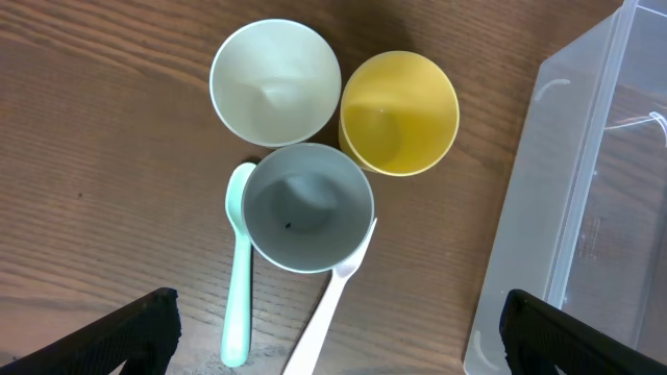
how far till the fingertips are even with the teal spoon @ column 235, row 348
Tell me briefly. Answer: Approx. 11.1 cm.
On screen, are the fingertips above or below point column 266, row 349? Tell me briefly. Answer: The fingertips appear above point column 266, row 349 in the photo.
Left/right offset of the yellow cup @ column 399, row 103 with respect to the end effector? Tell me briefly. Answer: Just about 5.2 cm to the right.
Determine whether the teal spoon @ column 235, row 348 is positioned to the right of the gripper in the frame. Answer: No
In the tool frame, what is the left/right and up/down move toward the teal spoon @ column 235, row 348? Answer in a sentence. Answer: Move 7.9 cm to the left and 15.8 cm down.
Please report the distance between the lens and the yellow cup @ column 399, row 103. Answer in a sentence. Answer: Its depth is about 27.3 cm.
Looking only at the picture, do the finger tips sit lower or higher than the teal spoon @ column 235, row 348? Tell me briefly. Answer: In the picture, the finger tips appear higher than the teal spoon @ column 235, row 348.
